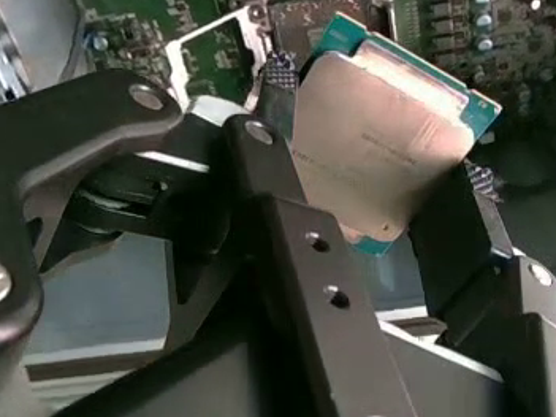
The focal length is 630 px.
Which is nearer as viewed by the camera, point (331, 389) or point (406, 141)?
point (331, 389)

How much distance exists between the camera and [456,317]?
12.5 cm

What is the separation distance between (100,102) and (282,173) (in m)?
0.031

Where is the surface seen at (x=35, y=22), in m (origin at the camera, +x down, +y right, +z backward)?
(-0.115, -0.149, -0.393)

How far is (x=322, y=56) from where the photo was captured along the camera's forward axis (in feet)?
0.434

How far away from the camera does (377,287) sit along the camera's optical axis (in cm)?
31.9

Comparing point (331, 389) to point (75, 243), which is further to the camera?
point (75, 243)

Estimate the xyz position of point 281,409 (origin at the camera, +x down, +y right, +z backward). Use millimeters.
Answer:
(22, 0, -70)

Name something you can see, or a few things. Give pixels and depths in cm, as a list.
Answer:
- cpu (371, 167): 14.3 cm

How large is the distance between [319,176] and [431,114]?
29 mm

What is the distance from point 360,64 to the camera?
0.132m

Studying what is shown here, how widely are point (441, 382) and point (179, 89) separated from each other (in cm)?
28.0

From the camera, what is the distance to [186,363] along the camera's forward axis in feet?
0.231

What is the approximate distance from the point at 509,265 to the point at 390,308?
0.180 m

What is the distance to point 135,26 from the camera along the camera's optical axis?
1.235ft

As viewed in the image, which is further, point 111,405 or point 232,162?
point 232,162

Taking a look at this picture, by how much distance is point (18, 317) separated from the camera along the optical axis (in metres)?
0.065

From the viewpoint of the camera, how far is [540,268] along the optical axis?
11.9 cm
